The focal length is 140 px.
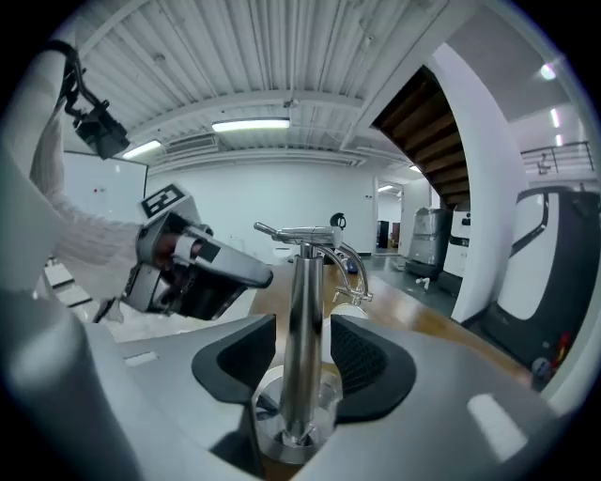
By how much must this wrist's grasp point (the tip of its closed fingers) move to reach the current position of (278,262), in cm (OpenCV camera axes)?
(-47.0, 38.9, 283.7)

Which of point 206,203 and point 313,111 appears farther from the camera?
point 206,203

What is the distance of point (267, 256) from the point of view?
117.94 inches

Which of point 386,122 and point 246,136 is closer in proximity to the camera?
point 386,122

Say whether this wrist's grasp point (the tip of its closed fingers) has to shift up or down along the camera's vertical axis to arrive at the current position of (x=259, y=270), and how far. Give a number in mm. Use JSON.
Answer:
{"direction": "up", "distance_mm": 28}

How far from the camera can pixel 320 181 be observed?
2955 millimetres

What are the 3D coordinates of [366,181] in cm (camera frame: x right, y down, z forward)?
(157.8, -144.1, 308.8)

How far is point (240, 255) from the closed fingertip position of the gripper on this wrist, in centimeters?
6.5

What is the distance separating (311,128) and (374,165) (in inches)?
76.26

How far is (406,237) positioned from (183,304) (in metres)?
4.102

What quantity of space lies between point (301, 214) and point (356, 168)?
1.731m

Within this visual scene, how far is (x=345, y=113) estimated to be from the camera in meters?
1.658

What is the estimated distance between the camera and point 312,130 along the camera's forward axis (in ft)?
7.080

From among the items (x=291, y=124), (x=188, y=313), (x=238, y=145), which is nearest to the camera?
(x=188, y=313)

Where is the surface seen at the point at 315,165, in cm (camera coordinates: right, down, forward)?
(30.7, -166.9, 289.5)

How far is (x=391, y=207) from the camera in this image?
395.2cm

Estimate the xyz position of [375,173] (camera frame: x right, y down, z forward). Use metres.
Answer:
(1.835, -1.695, 3.088)

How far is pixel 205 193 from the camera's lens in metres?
2.659

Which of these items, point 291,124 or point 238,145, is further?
point 238,145

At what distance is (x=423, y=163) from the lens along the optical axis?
1.768m

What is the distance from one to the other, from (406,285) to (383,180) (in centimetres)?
274.9

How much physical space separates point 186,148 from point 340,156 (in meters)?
3.106

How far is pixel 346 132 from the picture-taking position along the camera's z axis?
207.1 centimetres

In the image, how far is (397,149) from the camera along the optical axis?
7.336 ft

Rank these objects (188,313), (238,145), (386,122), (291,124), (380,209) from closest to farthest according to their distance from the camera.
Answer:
(188,313)
(386,122)
(291,124)
(238,145)
(380,209)

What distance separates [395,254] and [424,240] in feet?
6.101

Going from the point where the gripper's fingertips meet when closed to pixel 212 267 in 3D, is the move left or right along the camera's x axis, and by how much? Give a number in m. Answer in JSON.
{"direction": "left", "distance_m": 0.069}
